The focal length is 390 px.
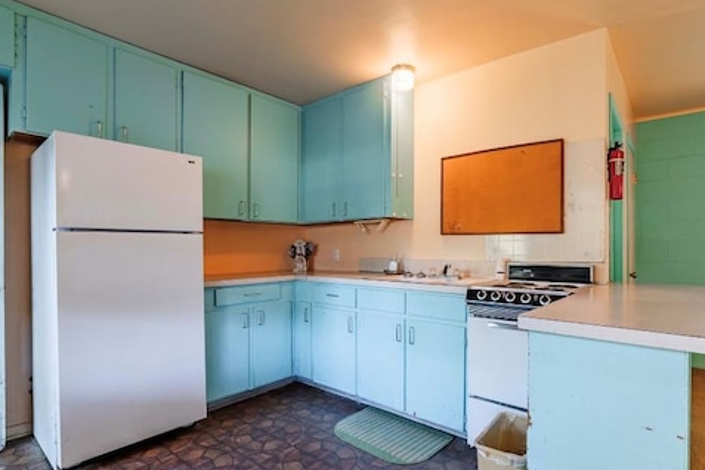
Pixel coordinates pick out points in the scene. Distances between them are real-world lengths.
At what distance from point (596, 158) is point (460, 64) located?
118cm

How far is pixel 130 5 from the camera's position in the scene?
7.68 ft

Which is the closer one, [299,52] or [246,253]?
[299,52]

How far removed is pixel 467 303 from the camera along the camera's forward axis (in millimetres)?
2211

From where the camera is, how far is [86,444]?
2078 millimetres

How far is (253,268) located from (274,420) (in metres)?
1.56

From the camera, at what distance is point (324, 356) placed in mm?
3063

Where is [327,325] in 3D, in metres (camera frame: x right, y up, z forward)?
(-0.18, -0.73, 3.05)

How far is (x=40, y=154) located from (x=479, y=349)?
272cm

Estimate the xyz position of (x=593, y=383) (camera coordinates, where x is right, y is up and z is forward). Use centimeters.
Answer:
(70, -43, 105)

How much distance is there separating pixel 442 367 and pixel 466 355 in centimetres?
19

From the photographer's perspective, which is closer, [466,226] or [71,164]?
[71,164]

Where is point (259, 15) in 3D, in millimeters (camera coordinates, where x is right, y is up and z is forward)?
(-516, 1245, 2384)

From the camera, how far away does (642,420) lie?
97 cm

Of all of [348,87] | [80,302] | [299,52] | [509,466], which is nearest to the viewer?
[509,466]

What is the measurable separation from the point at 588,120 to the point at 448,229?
1176 mm

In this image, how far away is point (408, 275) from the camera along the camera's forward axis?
3.16 metres

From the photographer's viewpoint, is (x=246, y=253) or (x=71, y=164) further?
(x=246, y=253)

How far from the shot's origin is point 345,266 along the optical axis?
3.79 meters

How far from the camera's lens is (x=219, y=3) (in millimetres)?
2292

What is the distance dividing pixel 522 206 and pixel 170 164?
2.28 meters

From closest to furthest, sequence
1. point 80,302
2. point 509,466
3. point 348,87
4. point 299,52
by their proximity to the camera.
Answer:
point 509,466
point 80,302
point 299,52
point 348,87

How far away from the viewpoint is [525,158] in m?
2.61
